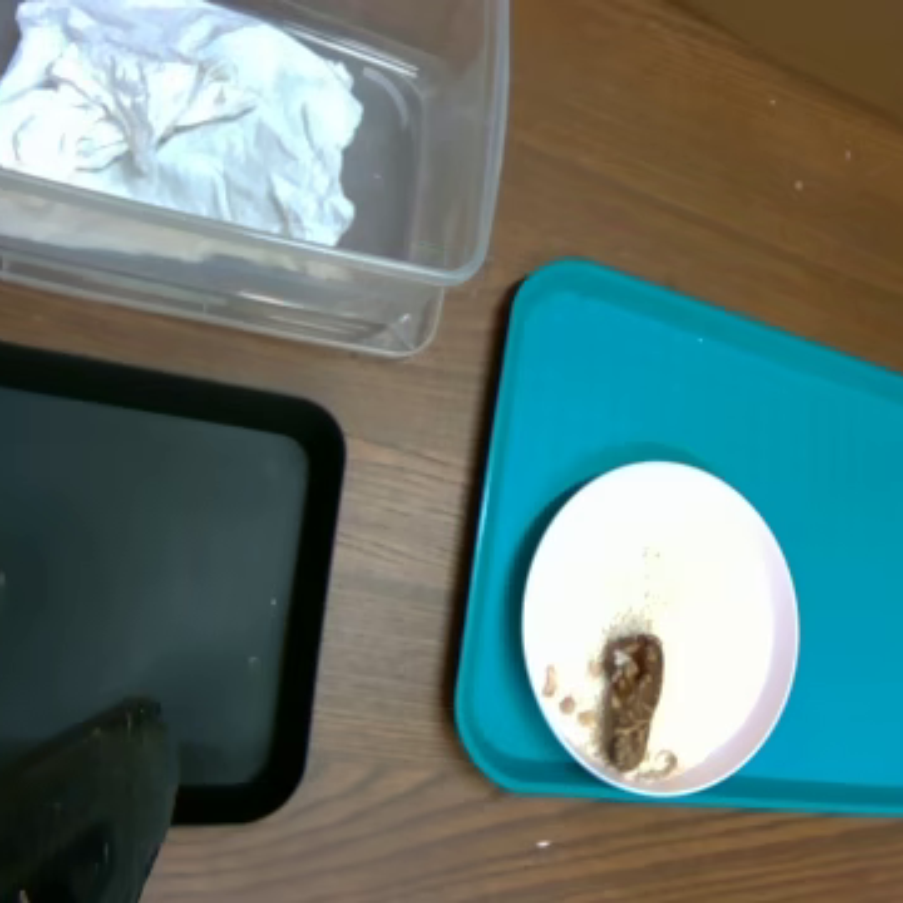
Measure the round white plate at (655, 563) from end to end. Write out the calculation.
True size: about 18.5 cm
Edges: (659, 462), (659, 793)
Size in the image = 793 - 462 = 331 px
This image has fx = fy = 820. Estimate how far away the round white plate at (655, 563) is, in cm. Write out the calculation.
Depth = focal length * true size / size in the image = 820 * 18.5 / 331 = 45.8 cm
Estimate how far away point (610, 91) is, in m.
0.547
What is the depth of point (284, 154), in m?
0.381
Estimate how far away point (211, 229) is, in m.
0.325
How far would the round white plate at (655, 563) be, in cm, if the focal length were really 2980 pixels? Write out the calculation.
Depth = focal length * true size / size in the image = 2980 * 18.5 / 331 = 166.6 cm
